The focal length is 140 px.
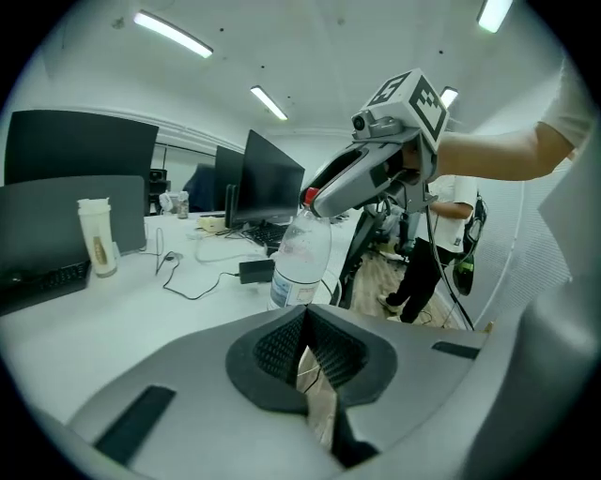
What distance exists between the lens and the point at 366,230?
0.628 metres

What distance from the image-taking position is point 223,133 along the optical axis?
2.555 meters

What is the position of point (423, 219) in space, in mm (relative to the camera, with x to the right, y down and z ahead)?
(3043, -486, 2938)

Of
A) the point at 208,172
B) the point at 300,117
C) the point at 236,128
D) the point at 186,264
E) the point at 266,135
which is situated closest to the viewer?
the point at 186,264

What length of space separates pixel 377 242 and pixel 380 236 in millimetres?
219

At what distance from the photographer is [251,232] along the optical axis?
2.197 ft

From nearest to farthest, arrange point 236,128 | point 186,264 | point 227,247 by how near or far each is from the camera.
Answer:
point 186,264, point 227,247, point 236,128

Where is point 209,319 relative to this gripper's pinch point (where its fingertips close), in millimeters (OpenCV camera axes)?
(-182, 97, 106)

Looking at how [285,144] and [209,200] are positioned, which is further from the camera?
[285,144]

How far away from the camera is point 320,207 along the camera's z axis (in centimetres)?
13.1

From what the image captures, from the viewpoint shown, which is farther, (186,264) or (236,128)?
(236,128)

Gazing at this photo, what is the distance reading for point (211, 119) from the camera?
2.149m

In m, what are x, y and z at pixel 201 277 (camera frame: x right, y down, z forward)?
(-0.268, 0.103, 0.321)

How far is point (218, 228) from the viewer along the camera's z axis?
66.9 centimetres

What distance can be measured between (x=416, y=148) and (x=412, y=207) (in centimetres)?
7.6

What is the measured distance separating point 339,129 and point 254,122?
2.315m

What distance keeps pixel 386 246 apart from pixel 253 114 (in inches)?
193.82

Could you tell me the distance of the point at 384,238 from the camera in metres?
3.027

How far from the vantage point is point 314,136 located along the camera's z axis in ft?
10.899

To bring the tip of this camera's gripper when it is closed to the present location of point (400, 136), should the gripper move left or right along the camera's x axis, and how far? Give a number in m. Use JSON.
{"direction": "right", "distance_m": 0.086}

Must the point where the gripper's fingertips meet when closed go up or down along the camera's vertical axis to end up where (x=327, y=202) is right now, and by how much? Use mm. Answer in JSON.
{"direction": "up", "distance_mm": 87}

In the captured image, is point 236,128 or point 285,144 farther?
point 285,144

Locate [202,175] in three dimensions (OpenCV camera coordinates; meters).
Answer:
(-0.864, -0.544, 1.008)

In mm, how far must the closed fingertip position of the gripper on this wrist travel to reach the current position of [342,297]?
843

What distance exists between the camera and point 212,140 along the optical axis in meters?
2.320

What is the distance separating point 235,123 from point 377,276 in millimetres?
4525

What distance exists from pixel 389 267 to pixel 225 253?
117.67 inches
